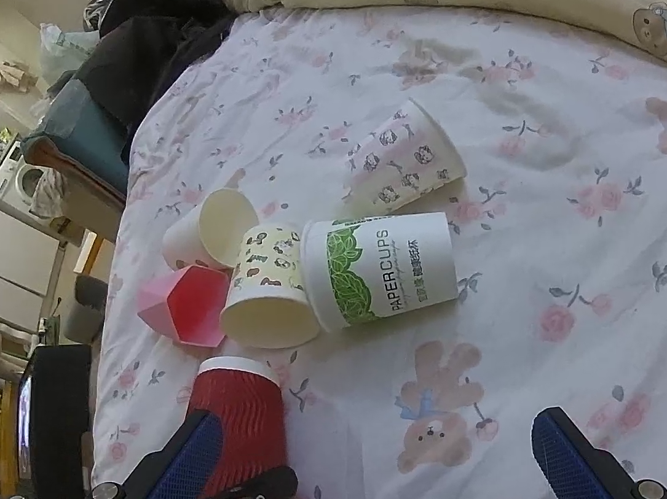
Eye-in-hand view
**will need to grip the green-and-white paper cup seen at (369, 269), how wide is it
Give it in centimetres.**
5.7 centimetres

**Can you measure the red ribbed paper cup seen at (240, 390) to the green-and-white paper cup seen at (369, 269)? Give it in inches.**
4.2 inches

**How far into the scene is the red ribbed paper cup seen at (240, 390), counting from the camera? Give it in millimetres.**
215 millimetres

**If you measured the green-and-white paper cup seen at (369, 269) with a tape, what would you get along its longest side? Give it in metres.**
0.081 metres

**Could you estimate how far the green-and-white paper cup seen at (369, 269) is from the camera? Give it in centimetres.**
20.2 centimetres

